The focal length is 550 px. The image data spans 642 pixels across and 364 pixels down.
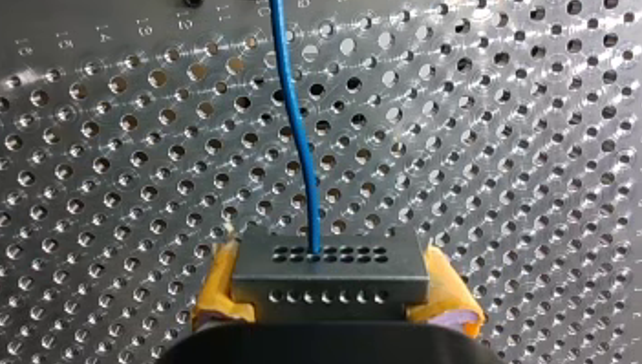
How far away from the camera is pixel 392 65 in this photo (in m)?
0.292

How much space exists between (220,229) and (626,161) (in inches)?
9.41

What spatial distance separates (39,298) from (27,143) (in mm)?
93

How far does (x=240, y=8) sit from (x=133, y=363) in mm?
220

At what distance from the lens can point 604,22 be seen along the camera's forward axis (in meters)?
0.294

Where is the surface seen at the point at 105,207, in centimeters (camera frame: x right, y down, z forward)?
(-11.9, 1.4, 30.4)

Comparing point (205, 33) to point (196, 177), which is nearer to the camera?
point (205, 33)

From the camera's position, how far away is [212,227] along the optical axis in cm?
31.4

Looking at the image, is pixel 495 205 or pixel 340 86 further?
pixel 495 205

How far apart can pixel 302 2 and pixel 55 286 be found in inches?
8.29

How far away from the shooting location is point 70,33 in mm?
274

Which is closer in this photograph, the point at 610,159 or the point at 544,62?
the point at 544,62

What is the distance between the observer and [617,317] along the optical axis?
1.173 feet

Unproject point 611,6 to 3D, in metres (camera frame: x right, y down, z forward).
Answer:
(0.154, -0.093, 0.293)

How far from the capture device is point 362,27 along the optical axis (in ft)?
0.940

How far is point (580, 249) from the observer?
33.9 cm

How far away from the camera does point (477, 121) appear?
0.306m
